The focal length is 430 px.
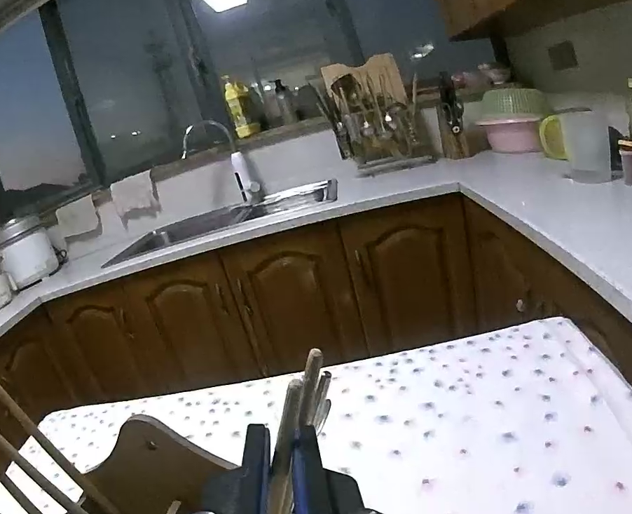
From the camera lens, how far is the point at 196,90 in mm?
1792

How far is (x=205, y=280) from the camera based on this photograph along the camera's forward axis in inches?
50.08

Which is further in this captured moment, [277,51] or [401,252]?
[277,51]

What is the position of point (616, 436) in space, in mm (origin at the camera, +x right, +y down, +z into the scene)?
(268, 141, 286)

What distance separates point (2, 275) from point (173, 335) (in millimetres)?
801

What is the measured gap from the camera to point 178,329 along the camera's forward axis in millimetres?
1328

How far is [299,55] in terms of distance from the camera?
5.673 ft

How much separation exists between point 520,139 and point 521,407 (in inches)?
47.99

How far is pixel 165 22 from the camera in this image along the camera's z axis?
1709 millimetres

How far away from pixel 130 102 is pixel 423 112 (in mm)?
1298

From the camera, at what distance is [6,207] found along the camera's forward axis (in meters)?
1.944

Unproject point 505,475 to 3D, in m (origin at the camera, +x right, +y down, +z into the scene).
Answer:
(0.160, 0.170, 0.296)

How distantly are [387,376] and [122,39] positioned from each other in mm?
1997

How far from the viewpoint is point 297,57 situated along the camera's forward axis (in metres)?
1.734

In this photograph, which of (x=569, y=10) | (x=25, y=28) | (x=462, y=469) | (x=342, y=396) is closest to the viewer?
(x=462, y=469)

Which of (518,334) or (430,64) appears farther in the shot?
(430,64)

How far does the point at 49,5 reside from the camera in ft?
5.446

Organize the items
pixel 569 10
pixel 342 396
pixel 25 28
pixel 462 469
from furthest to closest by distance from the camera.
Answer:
pixel 25 28
pixel 569 10
pixel 342 396
pixel 462 469

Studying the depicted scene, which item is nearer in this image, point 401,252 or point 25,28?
point 401,252

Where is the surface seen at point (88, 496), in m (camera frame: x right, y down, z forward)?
(-0.134, 0.138, 0.201)

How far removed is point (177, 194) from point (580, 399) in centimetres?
168.2

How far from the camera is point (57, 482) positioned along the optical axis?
40.7 centimetres

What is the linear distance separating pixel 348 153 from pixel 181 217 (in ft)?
2.507
